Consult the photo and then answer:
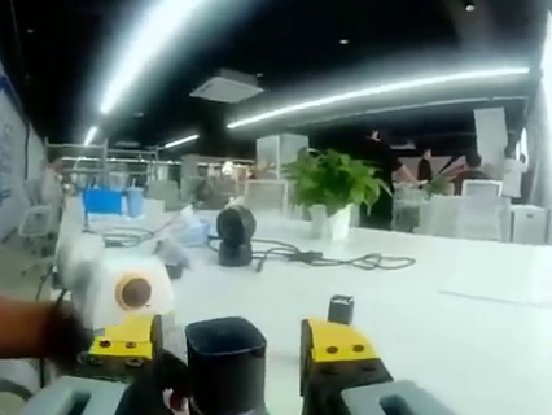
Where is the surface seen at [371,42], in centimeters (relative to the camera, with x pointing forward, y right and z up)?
(271.0, 120.2, 192.4)

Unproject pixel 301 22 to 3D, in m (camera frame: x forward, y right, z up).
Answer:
(2.454, 0.330, 1.957)

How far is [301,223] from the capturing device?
1.412 meters

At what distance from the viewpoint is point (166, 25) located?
2305mm

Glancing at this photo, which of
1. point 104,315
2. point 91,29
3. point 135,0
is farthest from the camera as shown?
point 91,29

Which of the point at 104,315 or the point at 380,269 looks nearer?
the point at 104,315

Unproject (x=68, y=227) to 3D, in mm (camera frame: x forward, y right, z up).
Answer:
(877, -832, -98)

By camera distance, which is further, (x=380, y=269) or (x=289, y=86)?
(x=289, y=86)

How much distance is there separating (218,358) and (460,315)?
0.417 meters

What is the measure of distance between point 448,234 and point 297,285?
116.9 cm

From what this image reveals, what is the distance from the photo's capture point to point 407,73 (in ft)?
10.856

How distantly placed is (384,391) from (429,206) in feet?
5.139

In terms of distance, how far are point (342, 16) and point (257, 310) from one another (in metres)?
2.932

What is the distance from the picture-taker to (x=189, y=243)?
2.669ft

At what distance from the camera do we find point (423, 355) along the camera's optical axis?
0.258 metres

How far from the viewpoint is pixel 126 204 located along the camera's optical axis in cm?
133.1

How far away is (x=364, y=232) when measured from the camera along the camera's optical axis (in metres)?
1.128

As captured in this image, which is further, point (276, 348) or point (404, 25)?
point (404, 25)

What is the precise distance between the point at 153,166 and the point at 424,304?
17.797 feet

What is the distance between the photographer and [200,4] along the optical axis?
206.2 centimetres

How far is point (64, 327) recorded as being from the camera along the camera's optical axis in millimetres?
194

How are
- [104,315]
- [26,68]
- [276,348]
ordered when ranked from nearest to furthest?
[104,315]
[276,348]
[26,68]

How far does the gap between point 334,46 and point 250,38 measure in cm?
103.7
